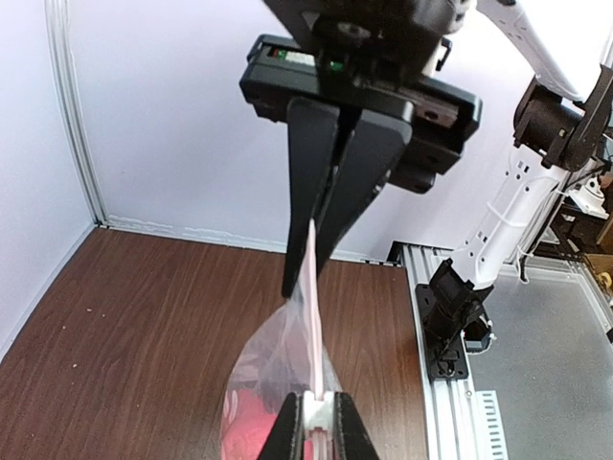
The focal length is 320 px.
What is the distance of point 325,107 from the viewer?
11.1 centimetres

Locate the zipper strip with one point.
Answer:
(315,317)

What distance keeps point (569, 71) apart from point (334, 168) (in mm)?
273

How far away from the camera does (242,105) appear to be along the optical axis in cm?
51.9

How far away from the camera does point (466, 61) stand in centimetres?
43.7

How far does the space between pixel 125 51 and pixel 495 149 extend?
2.349ft

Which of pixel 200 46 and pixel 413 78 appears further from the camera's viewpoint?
pixel 200 46

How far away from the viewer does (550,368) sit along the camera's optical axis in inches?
17.85

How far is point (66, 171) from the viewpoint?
0.54 meters

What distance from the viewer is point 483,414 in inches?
15.56

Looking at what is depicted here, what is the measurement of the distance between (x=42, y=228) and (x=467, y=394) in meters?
0.83

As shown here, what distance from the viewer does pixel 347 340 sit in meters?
0.49

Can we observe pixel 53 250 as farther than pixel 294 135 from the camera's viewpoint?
Yes

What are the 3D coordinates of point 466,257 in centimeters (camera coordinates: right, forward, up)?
(20.2, 39.5, -2.3)

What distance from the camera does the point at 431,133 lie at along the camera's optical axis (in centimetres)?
12.8

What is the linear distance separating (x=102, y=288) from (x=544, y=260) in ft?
3.33

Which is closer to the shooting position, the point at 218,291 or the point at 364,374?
the point at 364,374

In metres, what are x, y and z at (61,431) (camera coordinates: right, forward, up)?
(-0.359, 0.303, -0.272)
